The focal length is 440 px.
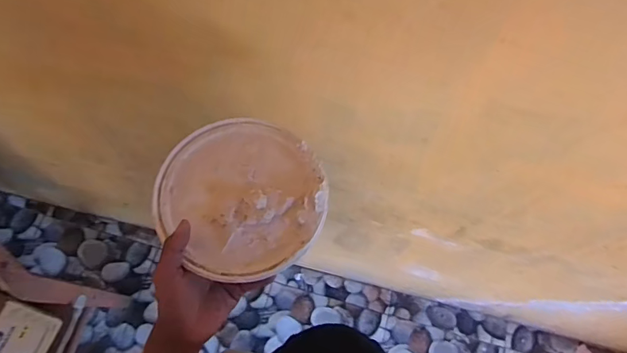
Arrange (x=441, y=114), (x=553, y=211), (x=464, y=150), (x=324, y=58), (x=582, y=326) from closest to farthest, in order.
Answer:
(x=324, y=58), (x=441, y=114), (x=464, y=150), (x=553, y=211), (x=582, y=326)

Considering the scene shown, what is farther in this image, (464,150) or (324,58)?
(464,150)

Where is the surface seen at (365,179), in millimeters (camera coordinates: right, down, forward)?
(90, 5, 757)

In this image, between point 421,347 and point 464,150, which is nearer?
point 464,150

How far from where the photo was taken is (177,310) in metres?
0.426

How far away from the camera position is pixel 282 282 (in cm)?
150.8

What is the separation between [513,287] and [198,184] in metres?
0.931

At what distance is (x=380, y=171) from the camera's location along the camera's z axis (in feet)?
2.366

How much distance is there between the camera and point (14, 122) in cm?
89.6

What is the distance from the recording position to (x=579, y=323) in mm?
1438

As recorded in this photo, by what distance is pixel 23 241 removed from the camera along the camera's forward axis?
1.477 meters

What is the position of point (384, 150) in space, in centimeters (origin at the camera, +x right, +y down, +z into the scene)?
(10.4, -3.8, 64.5)

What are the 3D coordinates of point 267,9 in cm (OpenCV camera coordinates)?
(-4.3, -15.8, 41.6)

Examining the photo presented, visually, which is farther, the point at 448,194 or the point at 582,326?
the point at 582,326

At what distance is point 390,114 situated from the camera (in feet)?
1.780

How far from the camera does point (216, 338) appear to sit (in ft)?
4.636

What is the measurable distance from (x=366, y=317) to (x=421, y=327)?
0.191 meters

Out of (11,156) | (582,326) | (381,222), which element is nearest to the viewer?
(381,222)

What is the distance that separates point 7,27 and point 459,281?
47.13 inches

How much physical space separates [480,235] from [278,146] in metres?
0.536

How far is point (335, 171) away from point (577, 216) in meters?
0.385

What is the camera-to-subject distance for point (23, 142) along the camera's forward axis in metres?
0.981

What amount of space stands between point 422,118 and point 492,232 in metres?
0.403
